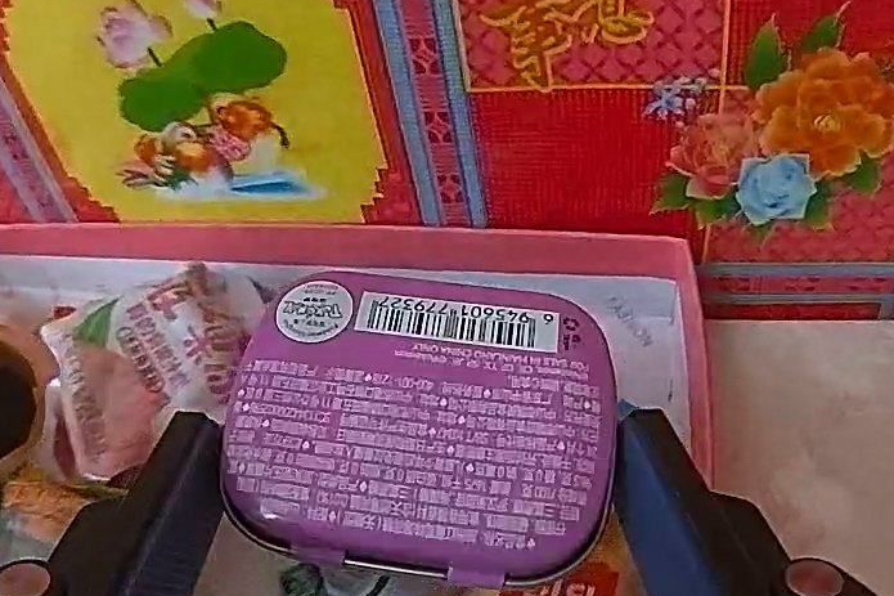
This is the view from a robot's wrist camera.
the purple tin est. width = 56 mm.
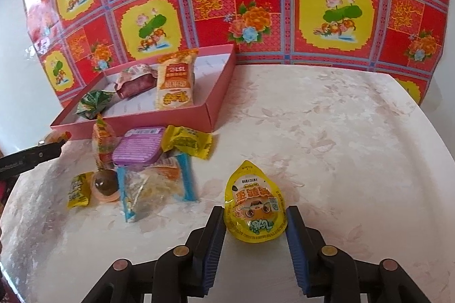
the yellow packet @ x=255, y=211 est. width = 41 mm.
